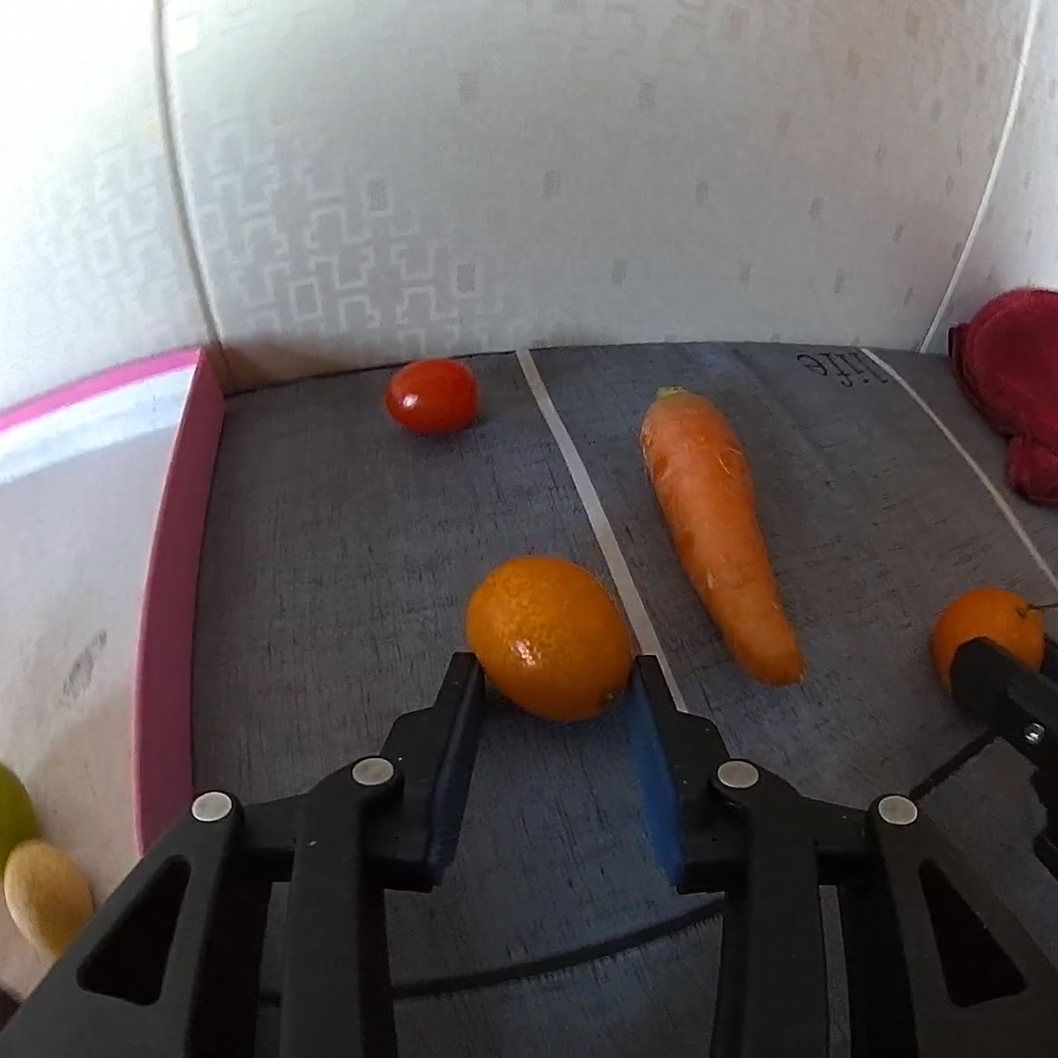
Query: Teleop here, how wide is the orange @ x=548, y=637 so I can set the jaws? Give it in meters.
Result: 0.030 meters
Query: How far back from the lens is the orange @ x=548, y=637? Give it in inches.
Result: 4.1 inches
